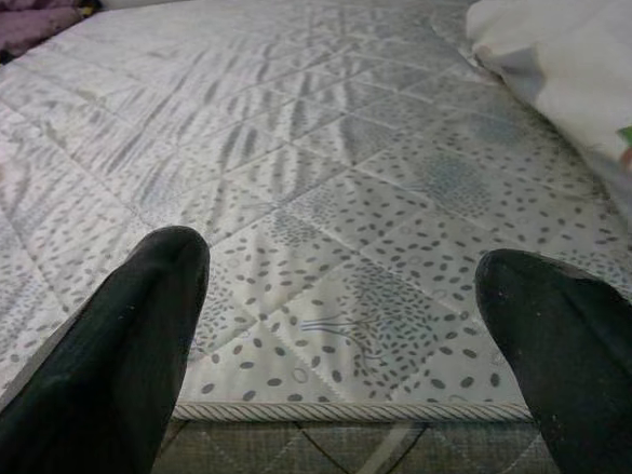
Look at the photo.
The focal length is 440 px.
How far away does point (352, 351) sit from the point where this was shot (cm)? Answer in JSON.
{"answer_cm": 28.3}
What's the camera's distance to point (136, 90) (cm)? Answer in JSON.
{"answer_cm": 72.9}
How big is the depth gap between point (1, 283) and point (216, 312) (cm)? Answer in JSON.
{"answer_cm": 5.8}
